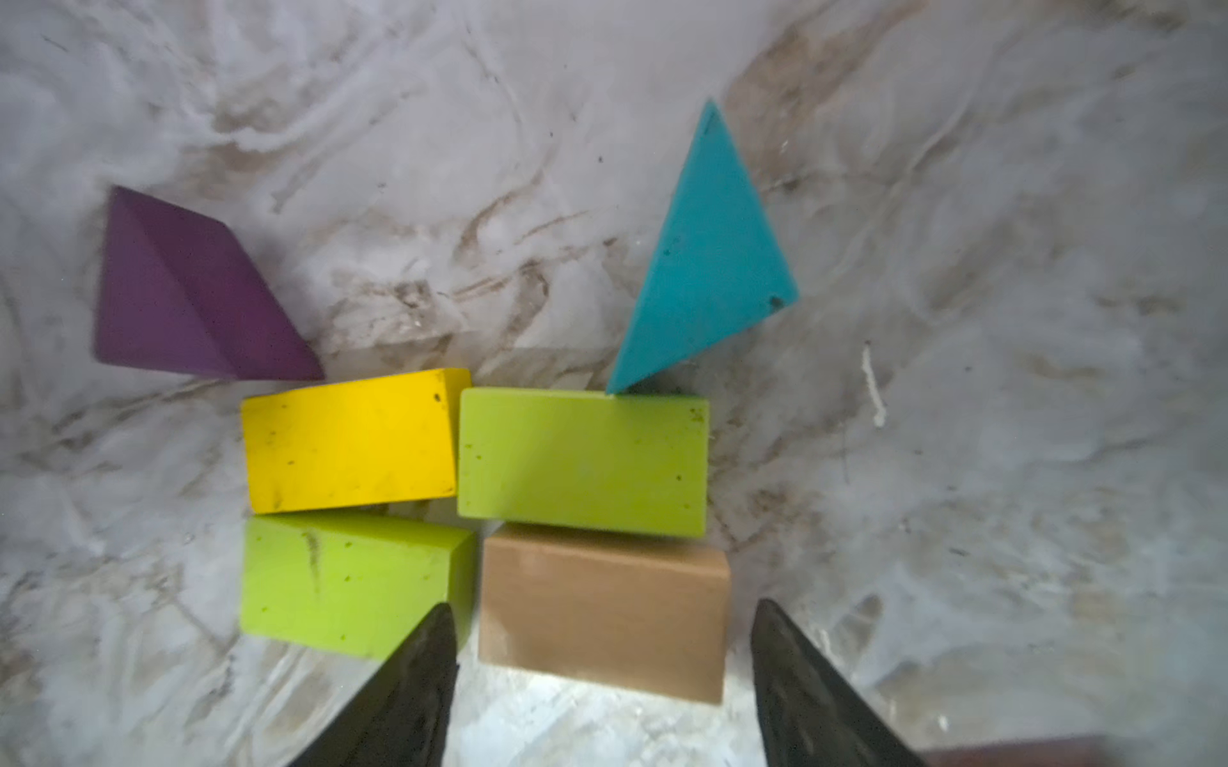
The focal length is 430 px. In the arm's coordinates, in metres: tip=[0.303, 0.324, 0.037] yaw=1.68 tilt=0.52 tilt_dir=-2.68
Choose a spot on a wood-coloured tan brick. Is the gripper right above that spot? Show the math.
Wood-coloured tan brick: pixel (599, 576)
Where the gripper would land: (608, 625)
Offset right in the image ≈ -0.002 m
Offset up in the image ≈ 0.010 m
Image right, in the arm's axes = (cos(yaw), sin(yaw)) = (cos(1.68), sin(1.68)) = (-0.109, 0.994)
Image up, in the arm's axes = (-sin(yaw), cos(yaw)) = (-0.994, -0.109)
Move = offset right × image right + offset up × image up = -0.002 × (-0.109, 0.994) + 0.010 × (-0.994, -0.109) = (-0.010, -0.003) m
Goal = tip + move = (0.303, 0.324) + (-0.010, -0.003) = (0.293, 0.321) m
Length of the move = √((-0.010)² + (-0.003)²) = 0.010 m
Lined up (within 0.02 m)? 0.010 < 0.02, so yes
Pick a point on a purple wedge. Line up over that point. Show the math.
Purple wedge: pixel (180, 292)
Where the gripper would land: (608, 625)
Offset right in the image ≈ -0.100 m
Offset up in the image ≈ 0.070 m
Image right, in the arm's axes = (cos(yaw), sin(yaw)) = (cos(1.68), sin(1.68)) = (-0.109, 0.994)
Image up, in the arm's axes = (-sin(yaw), cos(yaw)) = (-0.994, -0.109)
Move = offset right × image right + offset up × image up = -0.100 × (-0.109, 0.994) + 0.070 × (-0.994, -0.109) = (-0.059, -0.107) m
Goal = tip + move = (0.303, 0.324) + (-0.059, -0.107) = (0.244, 0.217) m
Length of the move = √((-0.059)² + (-0.107)²) = 0.122 m
Lined up before the move (within 0.02 m)? 0.122 ≥ 0.02, so no
